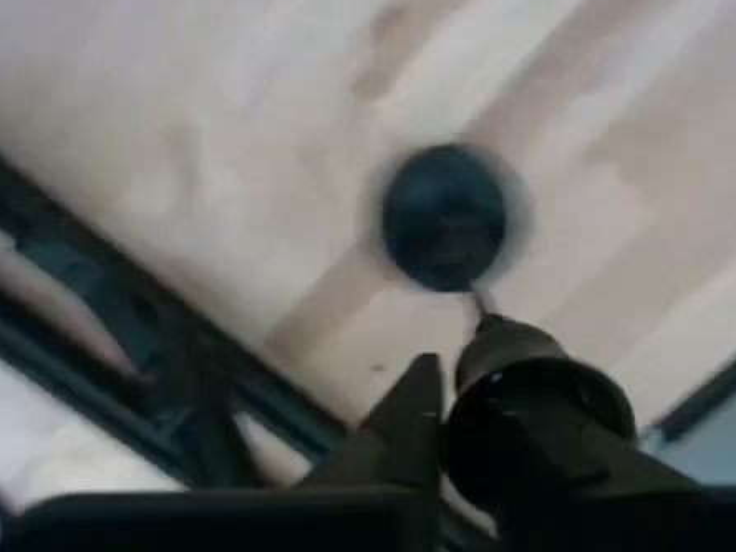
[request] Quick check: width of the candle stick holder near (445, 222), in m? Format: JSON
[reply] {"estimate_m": 0.058}
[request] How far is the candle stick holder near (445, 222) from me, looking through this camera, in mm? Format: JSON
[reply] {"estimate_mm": 246}
